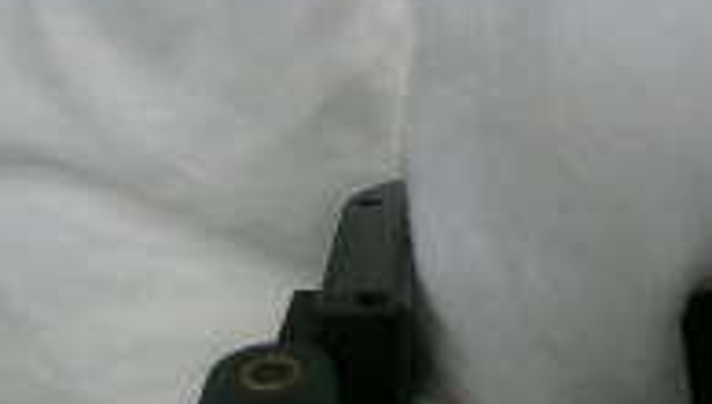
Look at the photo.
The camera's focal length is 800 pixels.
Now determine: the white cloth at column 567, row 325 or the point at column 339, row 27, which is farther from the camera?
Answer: the point at column 339, row 27
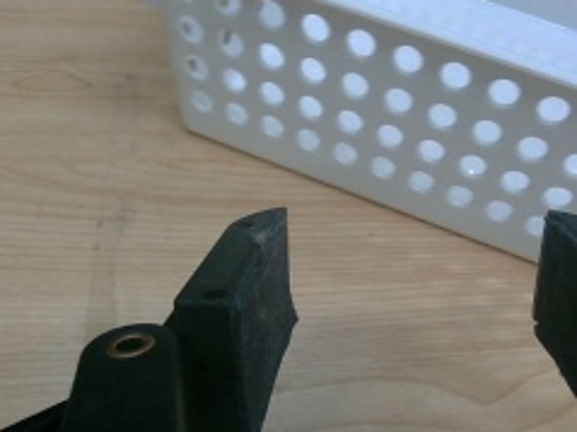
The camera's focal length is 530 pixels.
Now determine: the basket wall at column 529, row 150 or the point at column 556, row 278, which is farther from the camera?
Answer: the basket wall at column 529, row 150
